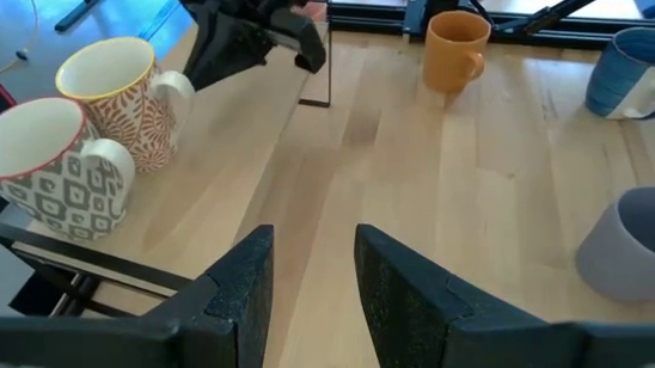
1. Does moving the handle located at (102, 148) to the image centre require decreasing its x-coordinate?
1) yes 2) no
2) no
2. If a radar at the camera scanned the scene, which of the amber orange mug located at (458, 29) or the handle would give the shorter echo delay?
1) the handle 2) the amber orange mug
1) the handle
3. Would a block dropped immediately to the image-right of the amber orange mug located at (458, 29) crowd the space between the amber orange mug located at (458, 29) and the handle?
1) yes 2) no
2) no
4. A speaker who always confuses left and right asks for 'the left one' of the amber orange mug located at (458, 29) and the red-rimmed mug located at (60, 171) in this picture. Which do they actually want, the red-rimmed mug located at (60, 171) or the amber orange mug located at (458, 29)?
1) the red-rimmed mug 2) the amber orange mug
2) the amber orange mug
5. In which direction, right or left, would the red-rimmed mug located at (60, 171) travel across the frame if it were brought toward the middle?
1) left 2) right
2) right
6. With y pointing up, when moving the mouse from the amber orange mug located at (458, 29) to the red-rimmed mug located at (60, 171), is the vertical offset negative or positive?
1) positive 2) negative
2) negative
